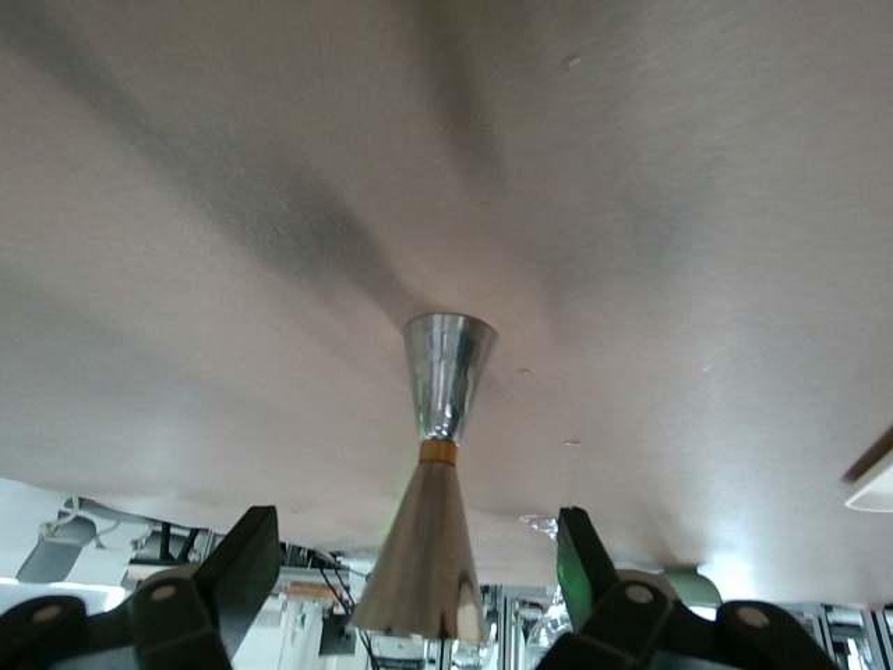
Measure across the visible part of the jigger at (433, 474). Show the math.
Physical span ≈ 11.5 cm
Edge pixels: (417, 636), (450, 312)
Apparent span = √((450 - 417)² + (636 - 312)²) = 326 px
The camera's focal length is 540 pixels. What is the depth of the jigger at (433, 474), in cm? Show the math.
Distance from the camera = focal length · physical span / apparent span = 540 · 11.5 / 326 = 19.0 cm
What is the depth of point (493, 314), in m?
0.21
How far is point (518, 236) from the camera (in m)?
0.17
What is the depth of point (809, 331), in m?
0.21
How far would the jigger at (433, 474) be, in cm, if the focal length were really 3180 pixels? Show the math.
Distance from the camera = focal length · physical span / apparent span = 3180 · 11.5 / 326 = 112.2 cm
